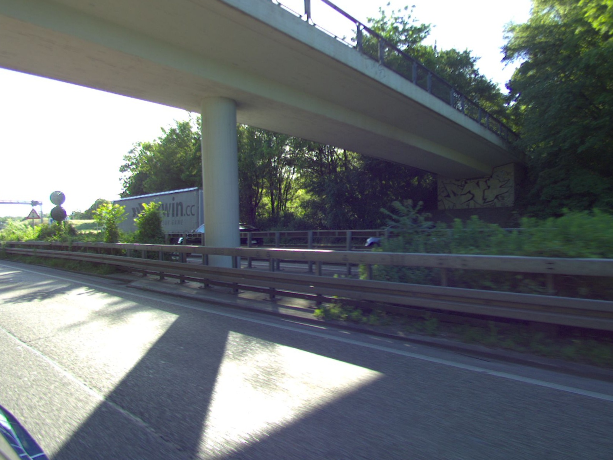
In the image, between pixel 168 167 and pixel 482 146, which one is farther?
pixel 168 167

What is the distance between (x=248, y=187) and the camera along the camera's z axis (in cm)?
3499

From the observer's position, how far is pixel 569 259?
4.37 meters

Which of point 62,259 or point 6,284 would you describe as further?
point 62,259

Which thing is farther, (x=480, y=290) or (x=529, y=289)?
(x=480, y=290)

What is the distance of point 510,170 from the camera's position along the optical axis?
25.6 m

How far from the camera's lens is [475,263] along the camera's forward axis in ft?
17.1

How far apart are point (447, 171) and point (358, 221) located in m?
6.77

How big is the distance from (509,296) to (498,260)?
49cm

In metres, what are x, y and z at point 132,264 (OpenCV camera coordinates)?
(-5.59, 1.08, 12.44)

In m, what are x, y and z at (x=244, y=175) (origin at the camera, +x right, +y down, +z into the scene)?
(-5.93, -5.12, 37.42)

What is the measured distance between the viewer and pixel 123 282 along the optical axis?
12.5m

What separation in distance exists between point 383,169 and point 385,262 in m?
21.1

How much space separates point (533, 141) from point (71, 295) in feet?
69.4

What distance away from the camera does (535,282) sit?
466cm

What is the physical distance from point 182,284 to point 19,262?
17259 millimetres

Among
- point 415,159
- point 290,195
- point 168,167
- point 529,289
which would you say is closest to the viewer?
point 529,289

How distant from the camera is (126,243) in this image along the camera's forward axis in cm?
1573

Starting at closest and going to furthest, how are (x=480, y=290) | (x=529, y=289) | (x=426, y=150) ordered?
(x=529, y=289) → (x=480, y=290) → (x=426, y=150)

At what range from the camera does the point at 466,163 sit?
22825 mm

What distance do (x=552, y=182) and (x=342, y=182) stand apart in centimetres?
1317

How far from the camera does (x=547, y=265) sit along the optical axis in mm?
4513

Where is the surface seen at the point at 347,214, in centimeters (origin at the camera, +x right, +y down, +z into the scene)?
(301, -113, 2812)
